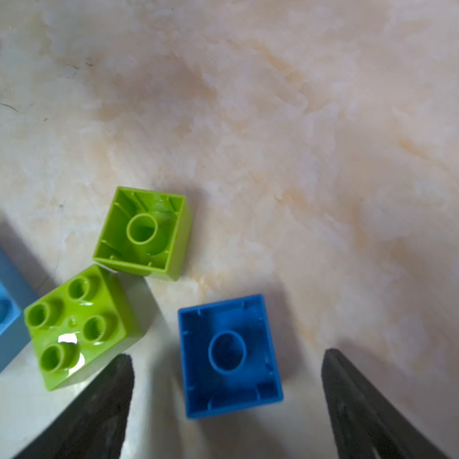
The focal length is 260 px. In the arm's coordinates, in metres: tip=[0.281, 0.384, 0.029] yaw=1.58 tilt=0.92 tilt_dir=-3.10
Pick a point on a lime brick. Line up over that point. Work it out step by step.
Lime brick: pixel (79, 326)
Spot straight below the gripper: (229, 367)
Offset right in the picture ≈ -0.057 m
Offset up in the picture ≈ 0.013 m
Picture right, in the arm's axes = (cos(yaw), sin(yaw)) = (cos(1.58), sin(1.58)) = (-0.009, 1.000)
Picture up, in the arm's axes = (-sin(yaw), cos(yaw)) = (-1.000, -0.009)
Move = offset right × picture right + offset up × picture up = -0.057 × (-0.009, 1.000) + 0.013 × (-1.000, -0.009) = (-0.012, -0.057) m
New position = tip + move = (0.281, 0.384) + (-0.012, -0.057) = (0.269, 0.327) m
Length of the move = √((-0.012)² + (-0.057)²) = 0.058 m
Lined up to begin with (within 0.02 m)? 0.058 ≥ 0.02, so no
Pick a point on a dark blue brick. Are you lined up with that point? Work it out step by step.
Dark blue brick: pixel (228, 356)
Spot straight below the gripper: (229, 367)
Offset right in the picture ≈ 0.000 m
Offset up in the picture ≈ 0.003 m
Picture right, in the arm's axes = (cos(yaw), sin(yaw)) = (cos(1.58), sin(1.58)) = (-0.009, 1.000)
Picture up, in the arm's axes = (-sin(yaw), cos(yaw)) = (-1.000, -0.009)
Move = offset right × picture right + offset up × picture up = 0.000 × (-0.009, 1.000) + 0.003 × (-1.000, -0.009) = (-0.003, 0.000) m
New position = tip + move = (0.281, 0.384) + (-0.003, 0.000) = (0.278, 0.384) m
Length of the move = √((-0.003)² + 0.000²) = 0.003 m
Lined up (within 0.02 m)? 0.003 < 0.02, so yes
